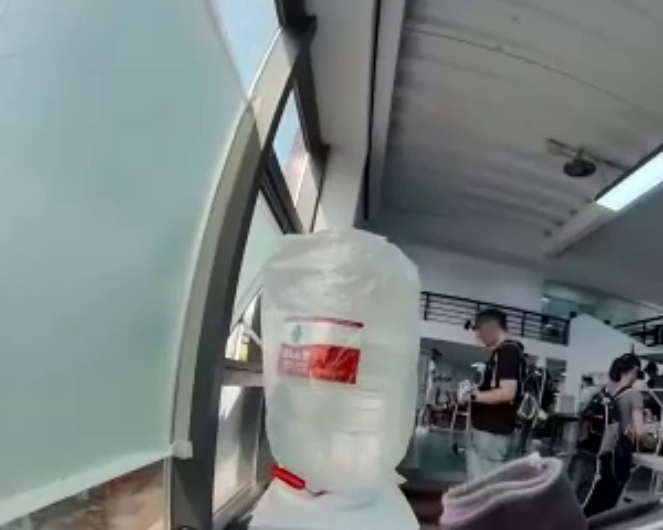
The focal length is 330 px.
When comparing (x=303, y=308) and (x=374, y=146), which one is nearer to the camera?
(x=303, y=308)

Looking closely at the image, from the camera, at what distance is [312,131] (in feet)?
7.20

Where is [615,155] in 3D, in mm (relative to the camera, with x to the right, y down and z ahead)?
(1862, -921, 1900)

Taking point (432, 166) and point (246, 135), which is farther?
point (432, 166)

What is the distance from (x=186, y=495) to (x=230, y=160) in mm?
1099

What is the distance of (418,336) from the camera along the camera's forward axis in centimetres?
57.6

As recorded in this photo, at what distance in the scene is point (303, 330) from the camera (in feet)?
1.78

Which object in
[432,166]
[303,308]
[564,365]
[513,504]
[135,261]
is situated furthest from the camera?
[564,365]

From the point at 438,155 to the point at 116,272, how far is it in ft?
7.85

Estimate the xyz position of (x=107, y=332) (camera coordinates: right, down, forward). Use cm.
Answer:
(-50.1, 11.6, 70.0)

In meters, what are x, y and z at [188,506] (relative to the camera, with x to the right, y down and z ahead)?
(-0.481, 0.692, 0.834)

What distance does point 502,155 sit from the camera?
7.736 ft

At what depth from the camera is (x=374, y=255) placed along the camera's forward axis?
0.56 meters

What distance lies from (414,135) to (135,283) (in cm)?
216.9

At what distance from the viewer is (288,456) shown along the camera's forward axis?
0.49 metres

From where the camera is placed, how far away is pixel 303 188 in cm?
222.1

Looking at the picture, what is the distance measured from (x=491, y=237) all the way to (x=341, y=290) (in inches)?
125.51

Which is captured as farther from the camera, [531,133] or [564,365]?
[564,365]

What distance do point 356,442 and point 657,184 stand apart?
2329 mm

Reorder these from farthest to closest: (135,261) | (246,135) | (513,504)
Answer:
(246,135), (135,261), (513,504)

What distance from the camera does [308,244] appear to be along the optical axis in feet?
1.92

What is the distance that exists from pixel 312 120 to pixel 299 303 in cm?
181.5

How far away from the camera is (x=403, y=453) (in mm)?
500
